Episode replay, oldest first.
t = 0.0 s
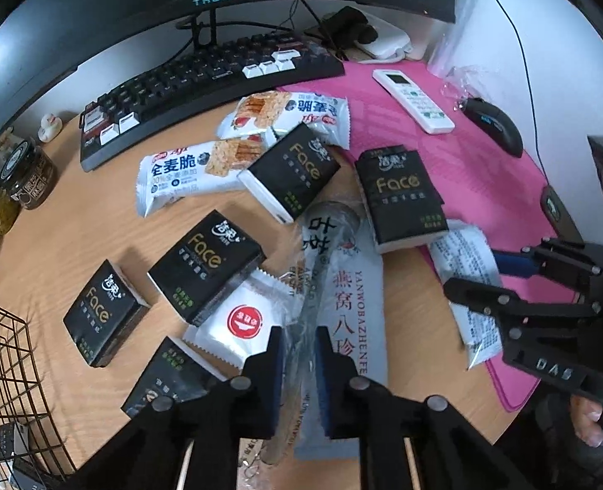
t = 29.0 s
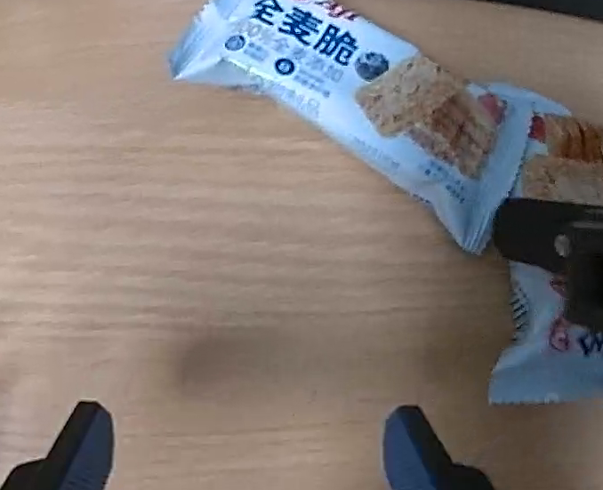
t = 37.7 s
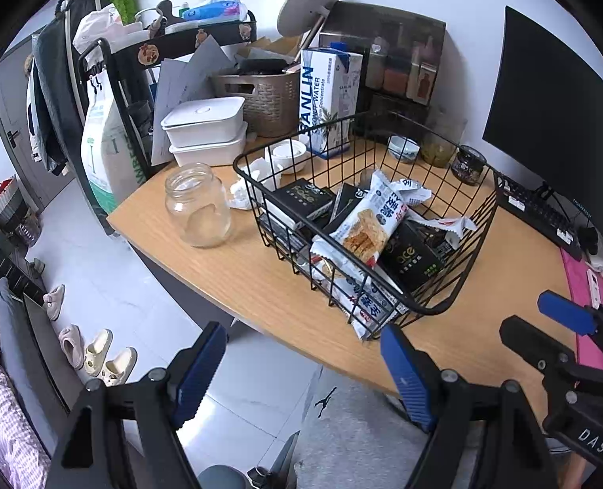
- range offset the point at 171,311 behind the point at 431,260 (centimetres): 76.4
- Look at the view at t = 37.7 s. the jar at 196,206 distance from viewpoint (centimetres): 24.1
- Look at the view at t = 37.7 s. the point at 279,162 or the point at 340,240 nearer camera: point at 340,240
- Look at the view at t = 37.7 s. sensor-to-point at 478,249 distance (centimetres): 14.8
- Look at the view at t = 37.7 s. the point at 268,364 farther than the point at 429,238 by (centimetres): 62.5
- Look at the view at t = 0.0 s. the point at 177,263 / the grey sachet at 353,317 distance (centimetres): 10.4
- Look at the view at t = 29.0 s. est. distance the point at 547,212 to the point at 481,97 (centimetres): 4.7
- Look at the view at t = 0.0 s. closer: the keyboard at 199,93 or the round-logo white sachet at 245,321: round-logo white sachet
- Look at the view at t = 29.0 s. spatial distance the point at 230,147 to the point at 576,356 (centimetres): 12.0
